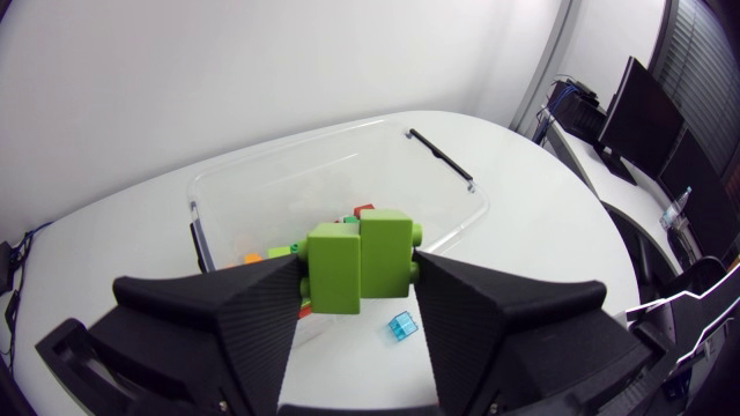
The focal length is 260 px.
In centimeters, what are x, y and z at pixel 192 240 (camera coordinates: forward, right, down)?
(36.4, -27.5, 8.7)

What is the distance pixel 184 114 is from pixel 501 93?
4.047ft

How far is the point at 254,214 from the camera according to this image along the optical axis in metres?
0.301

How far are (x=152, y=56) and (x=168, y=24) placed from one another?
0.061m

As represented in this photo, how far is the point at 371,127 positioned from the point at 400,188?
10.6 centimetres

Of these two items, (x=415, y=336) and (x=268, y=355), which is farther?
(x=415, y=336)

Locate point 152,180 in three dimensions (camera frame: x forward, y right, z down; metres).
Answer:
(0.432, -0.442, -0.016)

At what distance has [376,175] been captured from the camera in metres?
0.400

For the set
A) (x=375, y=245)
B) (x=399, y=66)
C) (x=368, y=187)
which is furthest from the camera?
(x=399, y=66)

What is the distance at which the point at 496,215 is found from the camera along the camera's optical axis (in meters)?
0.506

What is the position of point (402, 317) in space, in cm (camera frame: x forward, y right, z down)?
(30.8, 5.7, 16.7)

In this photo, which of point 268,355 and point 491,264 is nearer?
point 268,355

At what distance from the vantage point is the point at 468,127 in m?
0.766

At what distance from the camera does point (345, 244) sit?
9.0 centimetres

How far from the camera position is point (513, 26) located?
758mm

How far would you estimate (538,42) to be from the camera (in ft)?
3.021

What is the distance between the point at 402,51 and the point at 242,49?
0.405m

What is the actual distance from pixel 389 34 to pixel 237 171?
0.505 m

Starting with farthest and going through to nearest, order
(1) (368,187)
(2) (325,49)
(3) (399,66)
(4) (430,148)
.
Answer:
1. (3) (399,66)
2. (2) (325,49)
3. (1) (368,187)
4. (4) (430,148)

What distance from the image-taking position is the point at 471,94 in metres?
0.922

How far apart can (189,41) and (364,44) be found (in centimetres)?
38.2

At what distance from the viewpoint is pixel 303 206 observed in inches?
13.70

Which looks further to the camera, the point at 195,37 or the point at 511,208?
the point at 511,208
